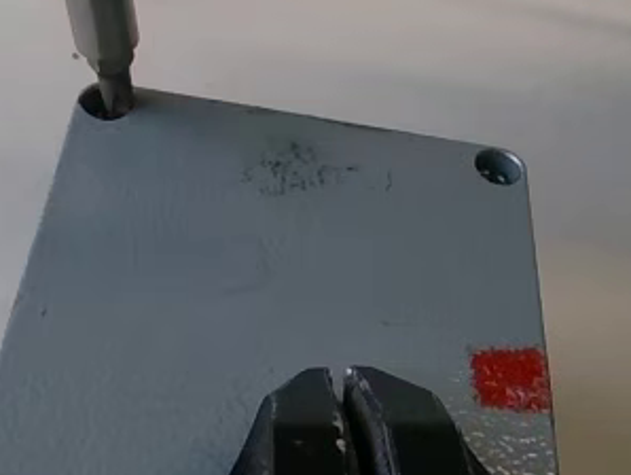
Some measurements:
Question: Please report the distance between the lens and the surface at (22, 448). Use mm.
Answer: Roughly 91 mm from the viewpoint.

Question: Please report the distance between the lens and the surface at (269, 463). Use mm.
Answer: Roughly 75 mm from the viewpoint.

Question: Please report the distance between the lens and the surface at (289, 194). Use mm.
Answer: Roughly 122 mm from the viewpoint.

Question: Please report the distance between the lens and the surface at (327, 206). Use mm.
Answer: Roughly 122 mm from the viewpoint.

Question: Please report the distance between the lens and the surface at (159, 196). Use mm.
Answer: Roughly 117 mm from the viewpoint.

Question: Please report the distance between the lens and the surface at (483, 208). Use mm.
Answer: Roughly 127 mm from the viewpoint.

Question: What is the depth value of the surface at (443, 257) (mm)?
Answer: 120 mm from the camera.

